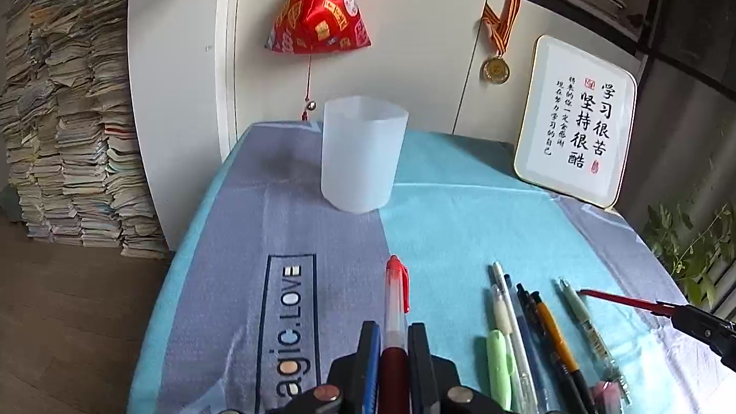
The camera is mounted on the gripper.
Operator: Should the photographer's focus distance for the red ornament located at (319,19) be set farther or nearer compared with that for the frosted white cup?
Robot: farther
Operator: With one ping from a sonar on the camera, would it pick up the echo off the frosted white cup before the one off the red ornament?
Robot: yes
